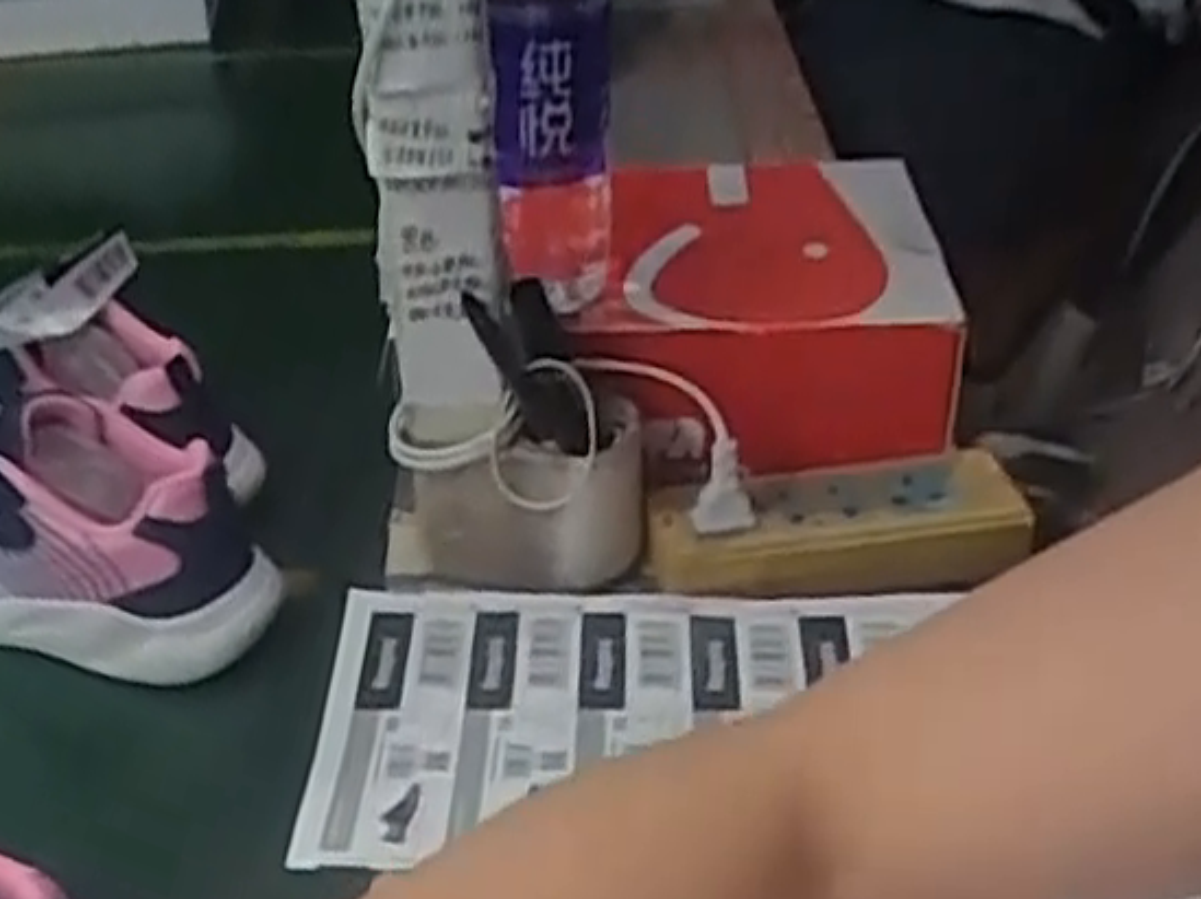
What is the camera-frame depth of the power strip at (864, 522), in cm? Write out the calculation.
Edges: (646, 555), (1033, 512)
Real size across the view ≈ 16.5 cm
Size in the image = √((1033 − 646)² + (555 − 512)²) = 389 px
Focal length ≈ 1520 px
Depth = focal length × real size / size in the image = 1520 × 16.5 / 389 = 64.5 cm
